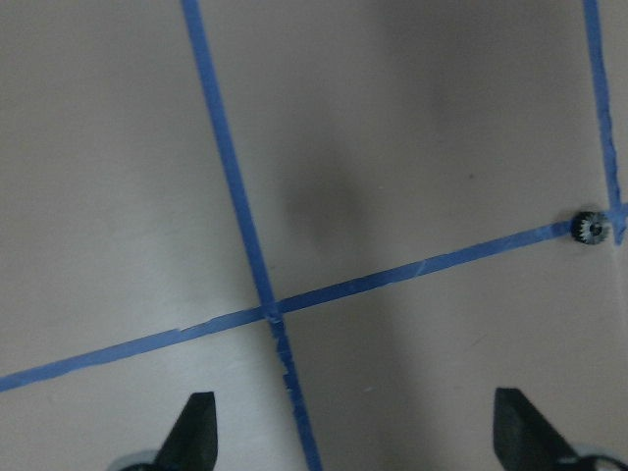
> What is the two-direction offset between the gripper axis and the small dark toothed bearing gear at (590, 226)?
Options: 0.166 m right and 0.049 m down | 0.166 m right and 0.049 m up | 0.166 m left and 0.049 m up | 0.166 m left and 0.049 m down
0.166 m right and 0.049 m up
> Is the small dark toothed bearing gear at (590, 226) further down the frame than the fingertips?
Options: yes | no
no
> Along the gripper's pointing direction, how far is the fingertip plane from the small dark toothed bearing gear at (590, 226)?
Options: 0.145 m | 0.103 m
0.145 m
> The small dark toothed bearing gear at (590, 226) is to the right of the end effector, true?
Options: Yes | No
Yes
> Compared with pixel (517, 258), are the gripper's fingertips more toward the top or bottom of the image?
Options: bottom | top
bottom
